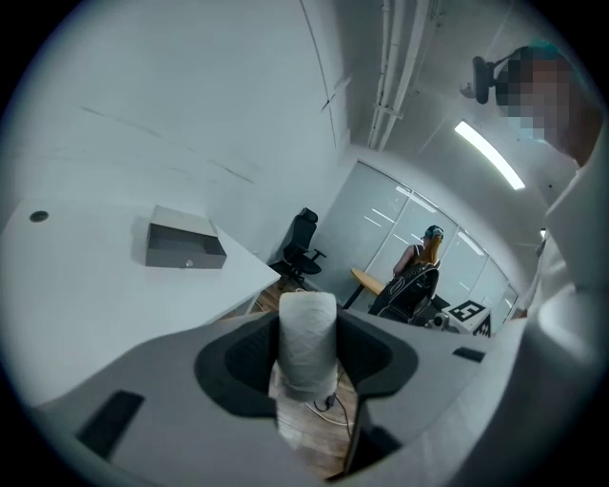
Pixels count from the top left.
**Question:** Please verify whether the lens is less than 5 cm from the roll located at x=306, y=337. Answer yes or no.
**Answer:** no

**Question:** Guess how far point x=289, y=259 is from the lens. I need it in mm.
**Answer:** 2159

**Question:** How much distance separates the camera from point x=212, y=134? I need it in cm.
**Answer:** 49.5

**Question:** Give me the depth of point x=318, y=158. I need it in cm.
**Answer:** 159.4

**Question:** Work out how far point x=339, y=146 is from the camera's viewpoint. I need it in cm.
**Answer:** 189.7

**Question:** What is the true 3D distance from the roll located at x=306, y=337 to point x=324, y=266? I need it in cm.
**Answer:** 264.4

